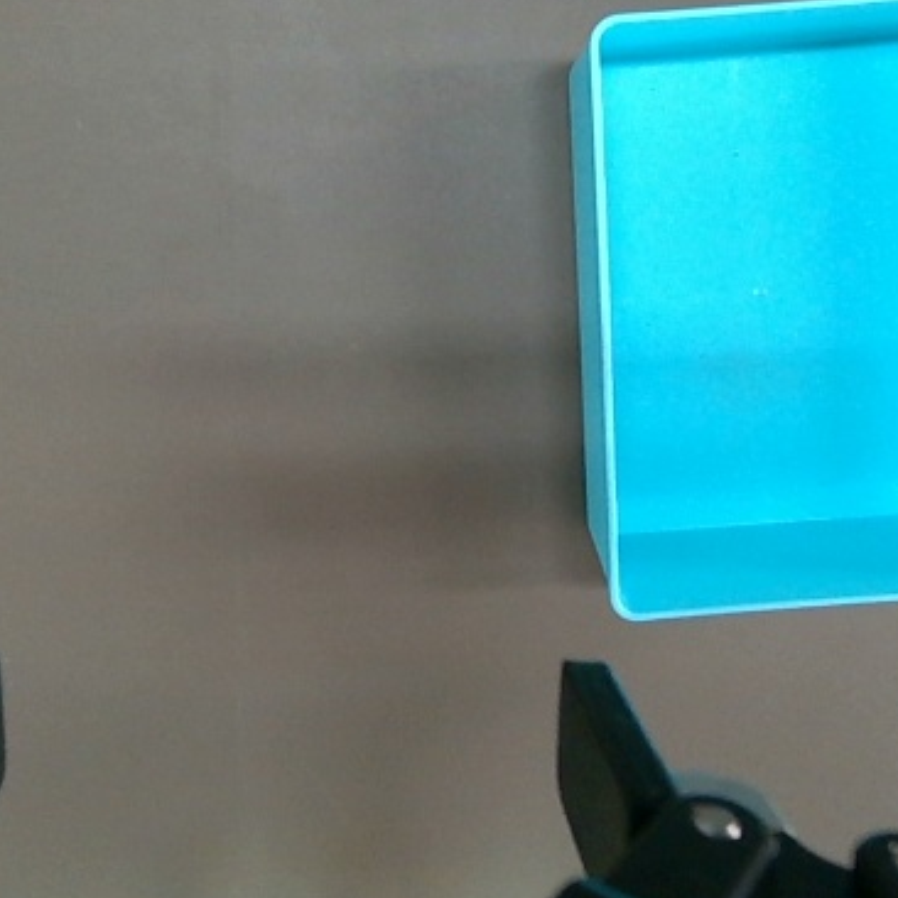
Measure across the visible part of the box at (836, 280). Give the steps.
Real span ≈ 32.5 cm
Edge pixels: (825, 0), (849, 603)
Span in the image = sqrt((849 - 825)^2 + (603 - 0)^2) = 603 px
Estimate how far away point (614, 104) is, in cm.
57.9
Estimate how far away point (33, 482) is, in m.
0.61
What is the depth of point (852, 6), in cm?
47.2
